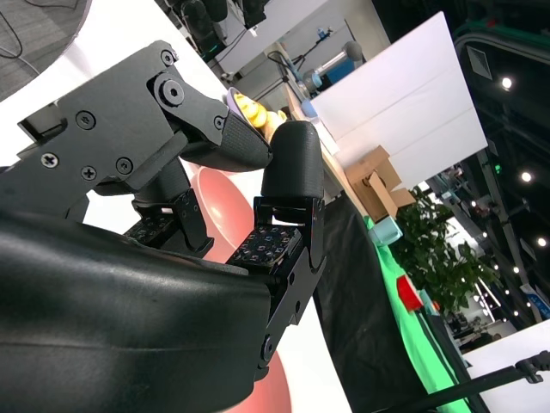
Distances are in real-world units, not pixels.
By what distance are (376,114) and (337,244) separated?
4.719ft

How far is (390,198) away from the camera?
2253 millimetres

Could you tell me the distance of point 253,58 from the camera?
131.30 inches

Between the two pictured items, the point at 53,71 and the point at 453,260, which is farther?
the point at 453,260

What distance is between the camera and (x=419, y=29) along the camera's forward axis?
1977 millimetres

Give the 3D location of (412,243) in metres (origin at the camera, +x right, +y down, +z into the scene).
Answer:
(1.559, 0.396, 3.893)

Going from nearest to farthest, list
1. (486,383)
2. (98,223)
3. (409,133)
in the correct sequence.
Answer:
1. (98,223)
2. (486,383)
3. (409,133)

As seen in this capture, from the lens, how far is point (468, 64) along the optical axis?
13.228ft

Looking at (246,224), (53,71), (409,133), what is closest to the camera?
(53,71)

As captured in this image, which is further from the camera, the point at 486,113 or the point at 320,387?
the point at 486,113

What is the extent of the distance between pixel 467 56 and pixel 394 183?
266.9cm

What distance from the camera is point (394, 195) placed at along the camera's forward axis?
2368 millimetres

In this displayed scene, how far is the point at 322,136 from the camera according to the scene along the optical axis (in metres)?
2.101

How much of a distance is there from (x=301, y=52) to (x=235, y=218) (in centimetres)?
395.7

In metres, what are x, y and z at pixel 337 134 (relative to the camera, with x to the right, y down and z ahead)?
(0.400, -0.493, 2.266)

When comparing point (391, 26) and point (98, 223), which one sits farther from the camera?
point (391, 26)

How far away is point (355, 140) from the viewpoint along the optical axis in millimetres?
2309

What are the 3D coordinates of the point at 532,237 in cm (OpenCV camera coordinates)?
(374.5, 41.7, 492.0)

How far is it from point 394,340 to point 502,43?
3.544 m

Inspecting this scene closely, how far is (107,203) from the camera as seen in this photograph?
0.985 ft

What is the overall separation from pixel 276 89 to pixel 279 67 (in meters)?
0.164

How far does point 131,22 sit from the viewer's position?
2.020 ft

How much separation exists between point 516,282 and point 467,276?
2.093 meters
